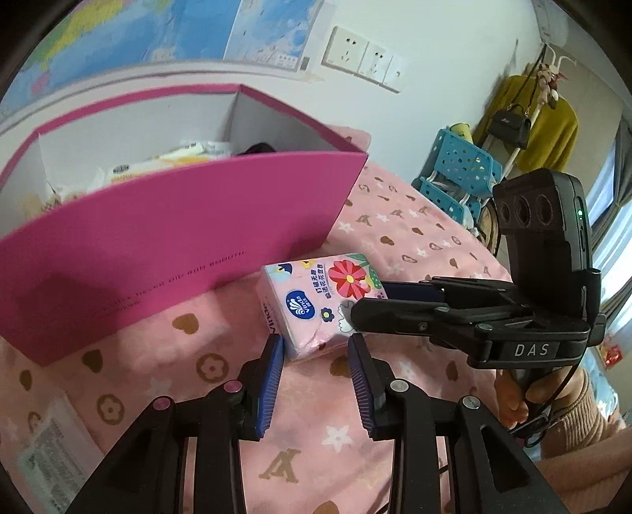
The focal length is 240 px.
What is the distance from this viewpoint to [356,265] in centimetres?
15.5

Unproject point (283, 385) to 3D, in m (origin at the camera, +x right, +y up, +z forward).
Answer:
(-0.022, -0.069, 0.144)

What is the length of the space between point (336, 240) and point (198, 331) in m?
0.167

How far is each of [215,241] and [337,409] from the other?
13.2cm

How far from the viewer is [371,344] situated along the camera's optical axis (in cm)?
18.4

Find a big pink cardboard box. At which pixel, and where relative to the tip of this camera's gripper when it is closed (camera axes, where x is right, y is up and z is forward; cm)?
(190, 222), offset (-6.6, 6.4, -1.8)

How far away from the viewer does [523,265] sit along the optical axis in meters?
0.127

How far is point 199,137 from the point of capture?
275mm

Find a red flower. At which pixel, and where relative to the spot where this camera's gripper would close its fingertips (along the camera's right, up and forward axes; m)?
(349,279), offset (0.020, 0.033, 0.016)

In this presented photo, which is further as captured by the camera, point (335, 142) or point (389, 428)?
point (335, 142)

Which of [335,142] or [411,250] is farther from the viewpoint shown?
[411,250]

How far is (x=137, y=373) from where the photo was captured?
0.375 feet

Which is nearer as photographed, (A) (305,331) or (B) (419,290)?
(A) (305,331)

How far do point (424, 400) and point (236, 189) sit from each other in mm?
128

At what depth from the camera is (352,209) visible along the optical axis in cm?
31.1

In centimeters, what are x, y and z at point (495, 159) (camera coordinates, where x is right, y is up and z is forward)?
(83.8, 55.3, 81.5)

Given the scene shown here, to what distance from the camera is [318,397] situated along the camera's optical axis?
145 mm

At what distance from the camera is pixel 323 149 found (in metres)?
0.199

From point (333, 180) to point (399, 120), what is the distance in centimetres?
53.7
